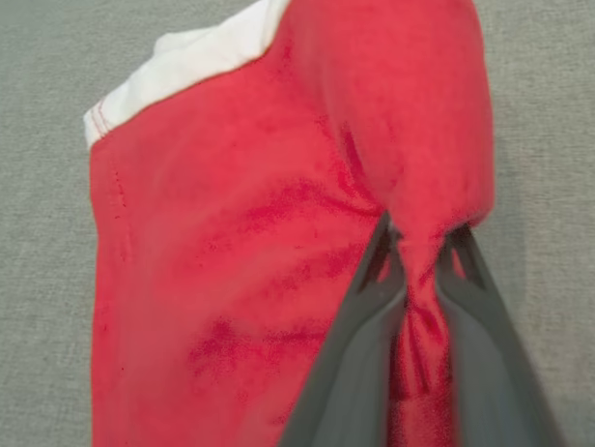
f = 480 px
<question>How much further from the lens than the spot at pixel x=573, y=167 is the spot at pixel x=539, y=25?
A) 2.9 cm B) 5.5 cm</question>
<answer>A)</answer>
<question>Figure out whether the spot at pixel x=26, y=58 or the spot at pixel x=40, y=391 is nearer the camera.
A) the spot at pixel x=26, y=58 B) the spot at pixel x=40, y=391</question>
<answer>B)</answer>
<question>From the spot at pixel x=231, y=131, how far is the spot at pixel x=40, y=391?
A) 13.4 cm B) 26.7 cm</question>
<answer>A)</answer>
<question>Length of the straight line joining the spot at pixel x=539, y=25 and the spot at pixel x=573, y=167?
A) 4.6 cm B) 7.3 cm</question>
<answer>B)</answer>
